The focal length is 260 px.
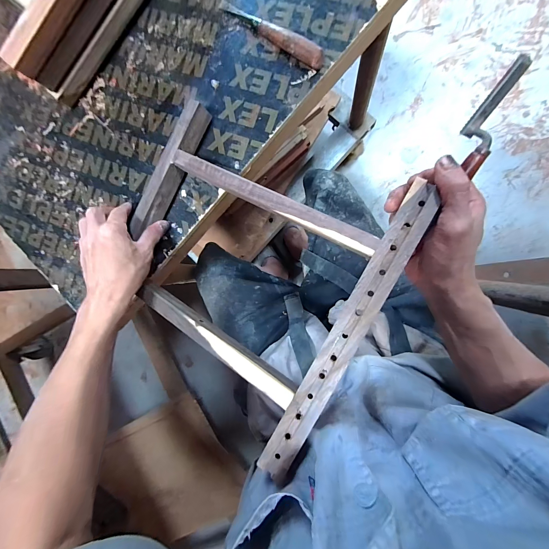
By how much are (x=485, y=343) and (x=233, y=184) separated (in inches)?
12.72

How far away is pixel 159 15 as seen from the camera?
37.9 centimetres

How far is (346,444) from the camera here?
255 mm

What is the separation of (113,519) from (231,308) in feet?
3.399

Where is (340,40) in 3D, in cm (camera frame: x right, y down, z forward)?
(8.5, -30.4, 34.2)

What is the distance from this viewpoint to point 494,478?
0.196 m

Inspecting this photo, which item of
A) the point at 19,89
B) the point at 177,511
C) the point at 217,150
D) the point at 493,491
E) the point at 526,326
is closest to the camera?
the point at 493,491

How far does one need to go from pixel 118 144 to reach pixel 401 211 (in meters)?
0.405

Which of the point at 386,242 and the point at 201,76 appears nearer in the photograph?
the point at 386,242

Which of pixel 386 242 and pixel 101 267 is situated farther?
pixel 101 267

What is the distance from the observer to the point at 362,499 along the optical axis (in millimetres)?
215

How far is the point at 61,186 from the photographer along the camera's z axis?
1.343ft

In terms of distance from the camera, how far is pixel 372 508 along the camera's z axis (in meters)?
0.205

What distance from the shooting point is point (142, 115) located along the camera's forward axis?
0.388 m

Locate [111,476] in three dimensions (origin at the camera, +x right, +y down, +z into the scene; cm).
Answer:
(-60.9, 75.3, 98.0)

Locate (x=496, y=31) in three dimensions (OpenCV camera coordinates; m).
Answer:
(0.763, -0.837, 0.906)

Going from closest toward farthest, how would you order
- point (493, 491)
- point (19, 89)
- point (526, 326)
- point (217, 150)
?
point (493, 491), point (217, 150), point (19, 89), point (526, 326)

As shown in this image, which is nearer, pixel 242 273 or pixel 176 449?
pixel 242 273

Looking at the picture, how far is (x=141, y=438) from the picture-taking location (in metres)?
1.004

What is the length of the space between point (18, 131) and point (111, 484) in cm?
117.1

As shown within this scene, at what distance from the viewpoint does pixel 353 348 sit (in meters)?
0.254

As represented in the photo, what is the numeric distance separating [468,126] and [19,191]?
615 mm

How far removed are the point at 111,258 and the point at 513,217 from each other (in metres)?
1.211
